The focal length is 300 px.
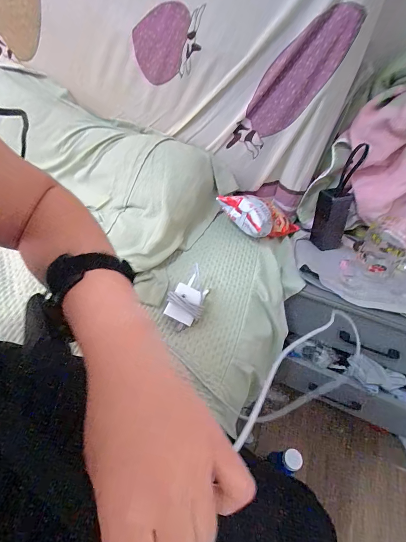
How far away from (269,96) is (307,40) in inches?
4.15

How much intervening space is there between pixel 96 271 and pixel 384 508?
3.338 feet

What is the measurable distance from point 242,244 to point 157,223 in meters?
0.186

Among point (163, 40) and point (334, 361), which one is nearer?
point (163, 40)

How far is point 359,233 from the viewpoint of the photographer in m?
0.727

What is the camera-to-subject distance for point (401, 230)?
0.612 m

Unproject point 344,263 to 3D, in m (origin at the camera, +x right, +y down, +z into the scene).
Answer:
(0.307, -0.016, 0.653)

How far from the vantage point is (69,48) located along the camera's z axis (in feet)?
2.164

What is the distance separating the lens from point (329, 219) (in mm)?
696

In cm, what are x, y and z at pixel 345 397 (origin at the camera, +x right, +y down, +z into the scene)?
(34.9, 31.0, 73.6)

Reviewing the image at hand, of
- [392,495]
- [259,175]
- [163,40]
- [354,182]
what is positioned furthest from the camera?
[392,495]

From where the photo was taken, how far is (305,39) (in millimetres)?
491

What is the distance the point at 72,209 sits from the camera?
0.291 metres

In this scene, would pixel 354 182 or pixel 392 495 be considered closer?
pixel 354 182

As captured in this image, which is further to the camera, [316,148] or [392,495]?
[392,495]

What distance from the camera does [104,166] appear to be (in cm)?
64.4

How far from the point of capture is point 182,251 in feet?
2.101

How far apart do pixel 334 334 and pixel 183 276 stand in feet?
1.284

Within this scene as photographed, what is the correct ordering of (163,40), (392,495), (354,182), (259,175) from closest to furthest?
(163,40) → (354,182) → (259,175) → (392,495)

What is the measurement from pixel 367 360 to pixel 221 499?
2.122 feet

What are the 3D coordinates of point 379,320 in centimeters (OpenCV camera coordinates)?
(35.9, 10.0, 61.3)

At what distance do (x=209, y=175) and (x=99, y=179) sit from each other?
237mm

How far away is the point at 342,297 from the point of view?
2.039ft
